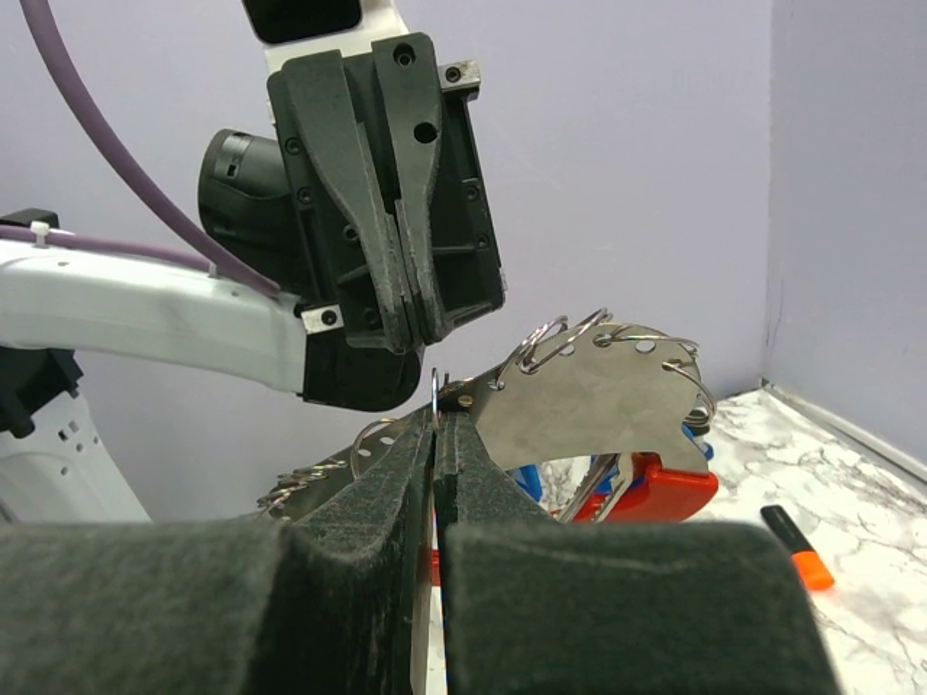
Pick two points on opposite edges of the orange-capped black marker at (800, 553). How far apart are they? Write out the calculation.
Physical span ≈ 10.0 cm
Edges: (768, 506), (824, 588)
Span in the image = √((824 − 768)² + (588 − 506)²) = 99 px
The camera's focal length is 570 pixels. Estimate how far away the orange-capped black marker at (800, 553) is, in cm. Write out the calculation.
Depth = focal length × physical span / span in the image = 570 × 10.0 / 99 = 57.6 cm
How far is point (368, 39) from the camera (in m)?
0.204
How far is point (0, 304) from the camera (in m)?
0.301
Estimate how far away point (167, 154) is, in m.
0.566
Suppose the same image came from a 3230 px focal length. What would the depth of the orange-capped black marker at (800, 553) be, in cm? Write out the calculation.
Depth = focal length × physical span / span in the image = 3230 × 10.0 / 99 = 326.3 cm
